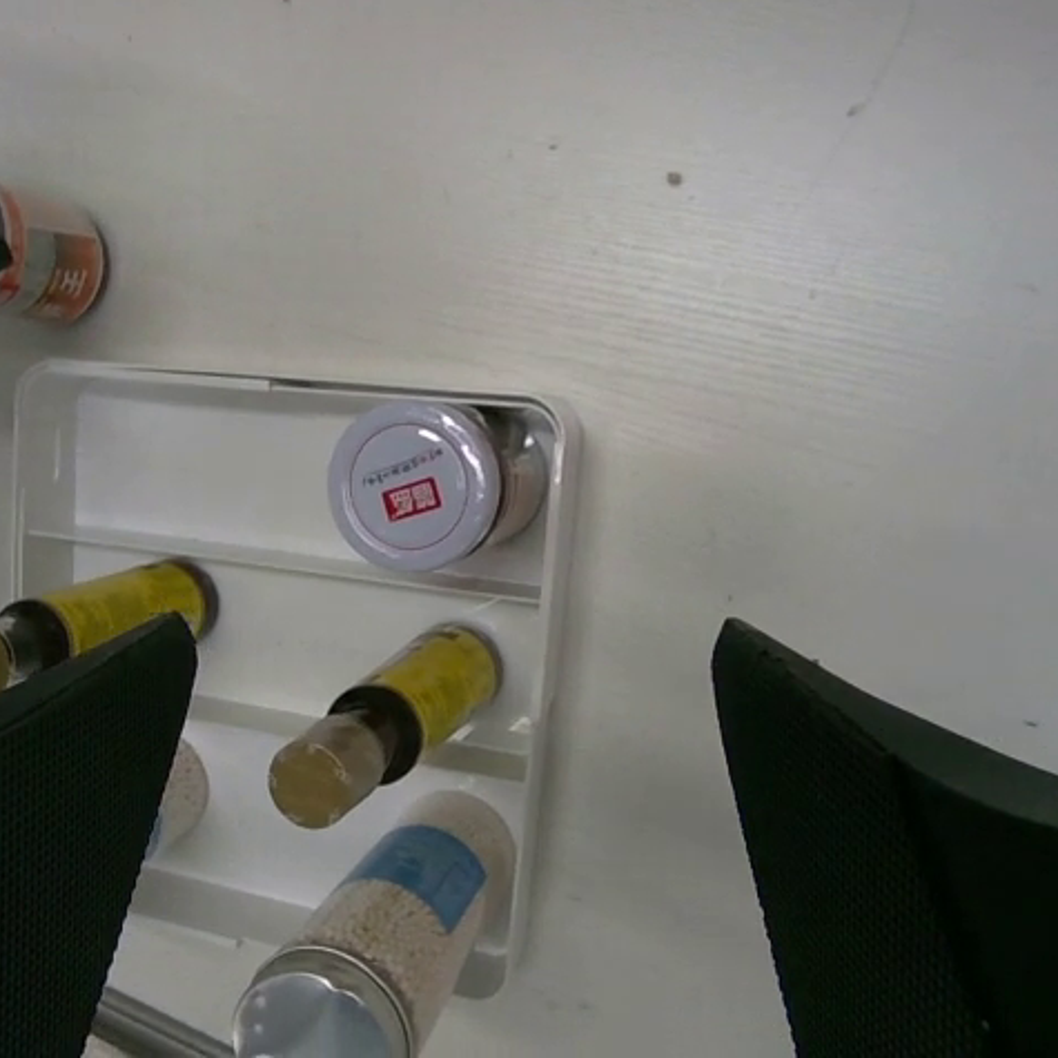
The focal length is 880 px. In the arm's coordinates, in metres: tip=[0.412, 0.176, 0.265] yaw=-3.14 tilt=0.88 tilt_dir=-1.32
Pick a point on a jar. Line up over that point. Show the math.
Jar: at (435, 479)
Going straight down, the gripper lands at: (635, 552)
Gap right in the picture ≈ -0.057 m
Gap up in the picture ≈ 0.030 m
Picture right, in the arm's axes = (cos(yaw), sin(yaw)) = (cos(-3.14), sin(-3.14)) = (-1.000, -0.002)
Picture up, in the arm's axes = (-sin(yaw), cos(yaw)) = (0.002, -1.000)
Move = gap right * picture right + gap up * picture up = -0.057 * (-1.000, -0.002) + 0.030 * (0.002, -1.000) = (0.057, -0.030) m
Goal = tip + move = (0.412, 0.176) + (0.057, -0.030) = (0.469, 0.146) m
Length of the move = sqrt(0.057^2 + (-0.030)^2) = 0.064 m
Lined up before moving (within 0.02 m)? 0.064 >= 0.02, so no
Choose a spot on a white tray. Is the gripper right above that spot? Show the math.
White tray: at (143, 466)
Going straight down, the gripper lands at: (635, 552)
Gap right in the picture ≈ -0.249 m
Gap up in the picture ≈ 0.038 m
Picture right, in the arm's axes = (cos(yaw), sin(yaw)) = (cos(-3.14), sin(-3.14)) = (-1.000, -0.002)
Picture up, in the arm's axes = (-sin(yaw), cos(yaw)) = (0.002, -1.000)
Move = gap right * picture right + gap up * picture up = -0.249 * (-1.000, -0.002) + 0.038 * (0.002, -1.000) = (0.249, -0.038) m
Goal = tip + move = (0.412, 0.176) + (0.249, -0.038) = (0.661, 0.138) m
Length of the move = sqrt(0.249^2 + (-0.038)^2) = 0.252 m
Lined up (within 0.02 m)? 0.252 >= 0.02, so no
